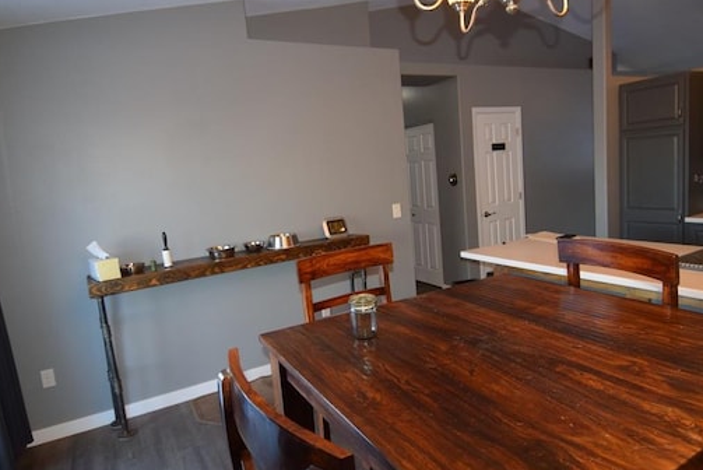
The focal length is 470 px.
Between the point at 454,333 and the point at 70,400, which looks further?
the point at 70,400

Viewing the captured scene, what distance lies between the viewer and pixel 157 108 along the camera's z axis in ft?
10.3

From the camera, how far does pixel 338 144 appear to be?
3.74 m

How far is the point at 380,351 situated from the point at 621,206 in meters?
3.49

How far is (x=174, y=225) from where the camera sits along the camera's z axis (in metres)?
3.22

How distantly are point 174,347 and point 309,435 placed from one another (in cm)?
278

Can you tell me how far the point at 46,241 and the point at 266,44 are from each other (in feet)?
6.25

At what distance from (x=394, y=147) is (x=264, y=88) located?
1.16 meters

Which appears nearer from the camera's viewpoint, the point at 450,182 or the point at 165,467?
the point at 165,467

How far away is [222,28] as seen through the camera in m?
3.27

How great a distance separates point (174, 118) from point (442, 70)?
282 cm

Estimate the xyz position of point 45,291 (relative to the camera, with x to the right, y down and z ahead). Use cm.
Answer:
(-180, 33, 291)

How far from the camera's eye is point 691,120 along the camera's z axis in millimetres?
3613

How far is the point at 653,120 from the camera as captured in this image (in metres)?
3.73

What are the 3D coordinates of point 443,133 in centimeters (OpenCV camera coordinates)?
(104, -114, 527)

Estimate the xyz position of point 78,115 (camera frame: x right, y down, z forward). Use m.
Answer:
(-1.63, -0.72, 2.94)

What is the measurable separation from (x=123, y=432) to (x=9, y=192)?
1541 mm

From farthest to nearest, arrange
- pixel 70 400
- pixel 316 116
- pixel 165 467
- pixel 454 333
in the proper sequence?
pixel 316 116
pixel 70 400
pixel 165 467
pixel 454 333

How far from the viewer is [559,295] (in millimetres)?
1729

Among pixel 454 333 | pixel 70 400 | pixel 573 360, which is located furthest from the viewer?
pixel 70 400

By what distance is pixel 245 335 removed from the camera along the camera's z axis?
3.51 m

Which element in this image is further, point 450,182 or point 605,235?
point 450,182

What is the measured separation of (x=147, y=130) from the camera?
3117 mm
